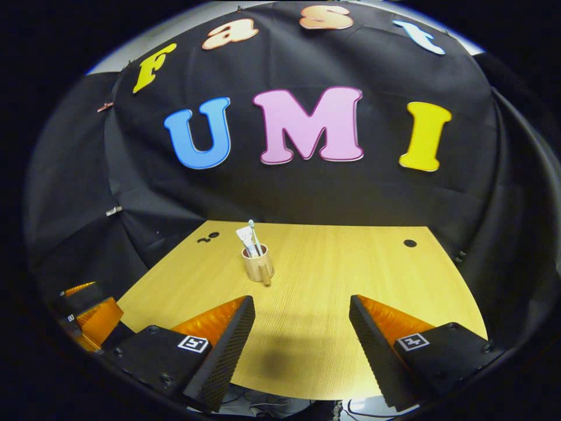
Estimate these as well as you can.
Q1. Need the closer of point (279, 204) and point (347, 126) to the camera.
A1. Point (347, 126)

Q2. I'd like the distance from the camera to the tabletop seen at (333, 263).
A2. 634 mm

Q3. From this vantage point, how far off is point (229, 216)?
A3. 844 mm

